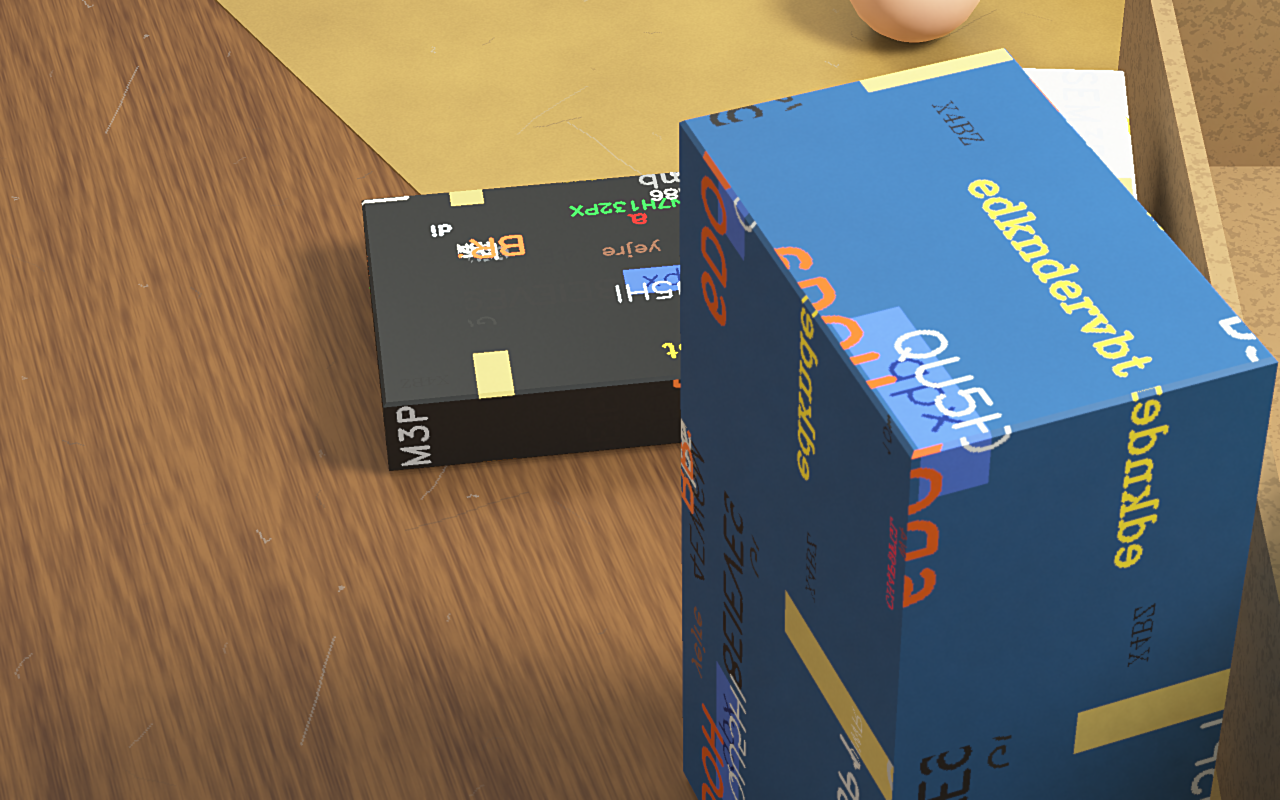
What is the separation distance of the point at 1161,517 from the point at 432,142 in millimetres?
367

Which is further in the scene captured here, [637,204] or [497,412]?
[637,204]

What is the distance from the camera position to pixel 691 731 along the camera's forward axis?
616mm

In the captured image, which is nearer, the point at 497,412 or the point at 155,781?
the point at 155,781

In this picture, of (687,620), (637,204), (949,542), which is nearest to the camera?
(949,542)

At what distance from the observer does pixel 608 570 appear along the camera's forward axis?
680mm

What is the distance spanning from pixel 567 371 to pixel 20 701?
14.7cm

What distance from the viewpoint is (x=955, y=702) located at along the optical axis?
493 mm

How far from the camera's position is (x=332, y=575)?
2.232 ft

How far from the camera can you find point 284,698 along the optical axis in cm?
65.0

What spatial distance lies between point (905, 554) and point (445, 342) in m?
0.261

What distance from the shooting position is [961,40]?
0.847 metres

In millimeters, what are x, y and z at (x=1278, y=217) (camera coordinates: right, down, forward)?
(165, -47, 775)

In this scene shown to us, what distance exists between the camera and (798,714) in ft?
1.777

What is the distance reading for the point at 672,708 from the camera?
0.646 meters

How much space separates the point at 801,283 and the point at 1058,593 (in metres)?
0.065

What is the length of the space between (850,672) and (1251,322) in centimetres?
26.9

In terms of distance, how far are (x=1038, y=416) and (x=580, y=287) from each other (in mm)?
277

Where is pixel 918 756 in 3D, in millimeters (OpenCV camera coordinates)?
(46, 59, 498)

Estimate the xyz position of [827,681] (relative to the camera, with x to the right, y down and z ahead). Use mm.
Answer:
(33, 49, 521)

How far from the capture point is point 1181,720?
51.8 centimetres

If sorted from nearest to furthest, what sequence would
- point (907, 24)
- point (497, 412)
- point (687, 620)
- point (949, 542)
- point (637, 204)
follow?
1. point (949, 542)
2. point (687, 620)
3. point (497, 412)
4. point (637, 204)
5. point (907, 24)
